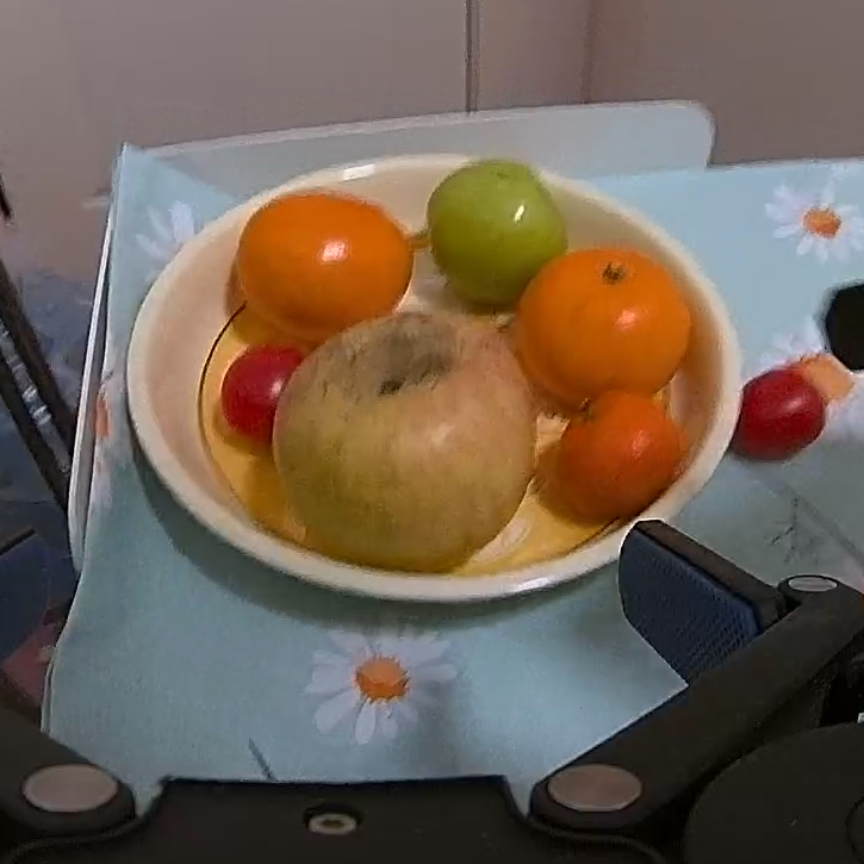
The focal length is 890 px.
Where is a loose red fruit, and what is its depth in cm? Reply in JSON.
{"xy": [776, 412], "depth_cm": 26.8}
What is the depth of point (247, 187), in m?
0.38
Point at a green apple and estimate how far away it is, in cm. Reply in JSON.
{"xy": [493, 228], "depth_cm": 30.5}
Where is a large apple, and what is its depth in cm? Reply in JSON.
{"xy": [404, 442], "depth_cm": 21.4}
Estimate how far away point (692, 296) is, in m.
0.29
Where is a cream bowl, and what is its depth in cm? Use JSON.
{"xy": [708, 341], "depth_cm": 27.7}
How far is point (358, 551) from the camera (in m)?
0.22
